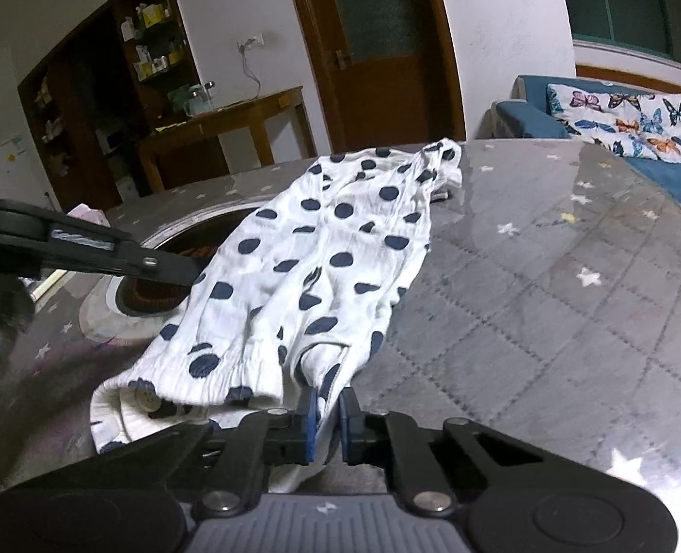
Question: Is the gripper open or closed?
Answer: The gripper is nearly closed, pinching the material between its tips.

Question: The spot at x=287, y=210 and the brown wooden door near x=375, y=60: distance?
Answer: It comes to 86.7 inches.

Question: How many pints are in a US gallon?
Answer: Eight pints

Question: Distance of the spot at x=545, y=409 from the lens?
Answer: Depth: 5.9 inches.

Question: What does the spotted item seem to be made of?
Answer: Soft fabric

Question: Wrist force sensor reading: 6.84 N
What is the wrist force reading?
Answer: The wrist force sensor reads 6.84 N.

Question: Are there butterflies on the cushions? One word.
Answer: Yes

